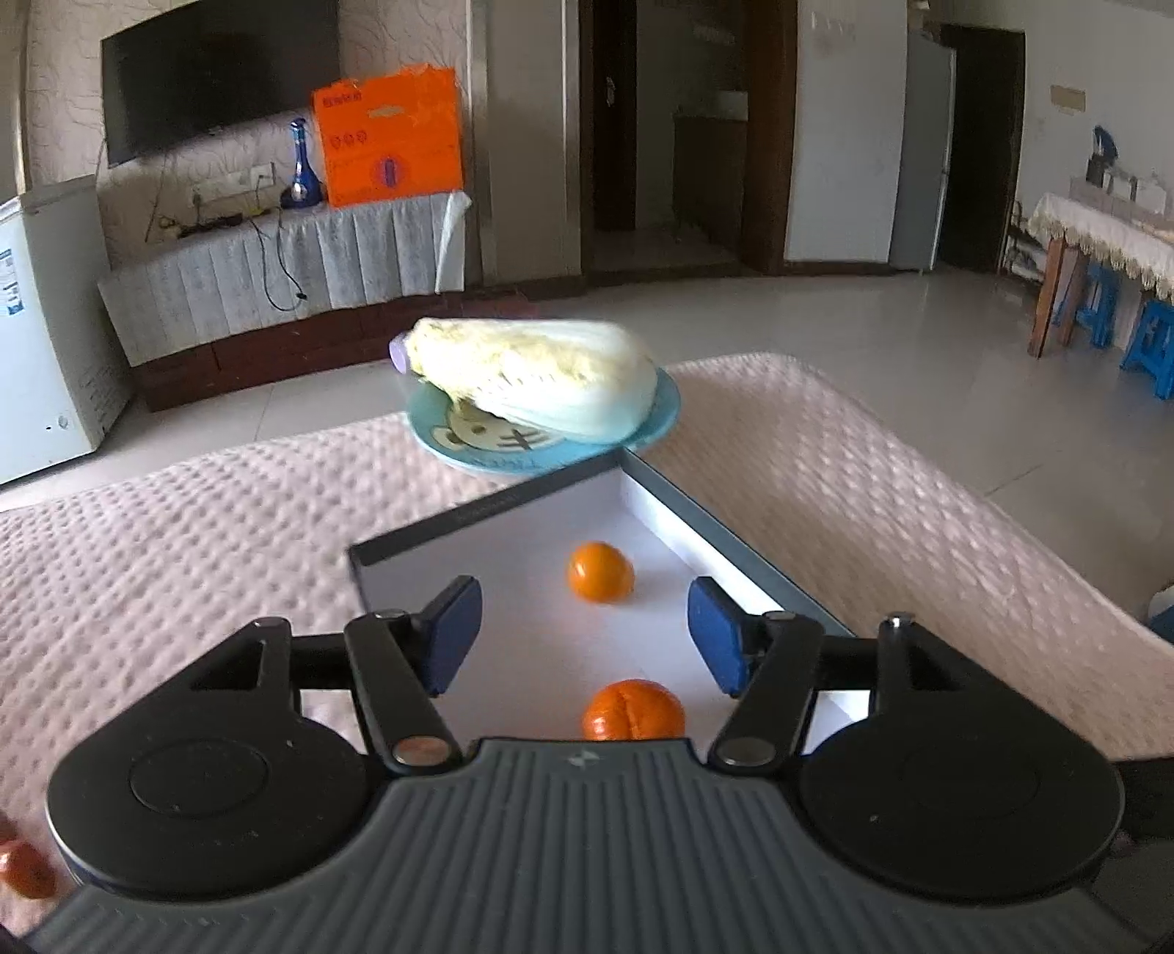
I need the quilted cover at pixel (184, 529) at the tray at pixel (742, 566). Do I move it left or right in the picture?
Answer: Right.
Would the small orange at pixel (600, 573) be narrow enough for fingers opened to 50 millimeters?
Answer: Yes.
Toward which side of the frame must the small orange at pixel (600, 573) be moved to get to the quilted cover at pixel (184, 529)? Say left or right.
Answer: Left.
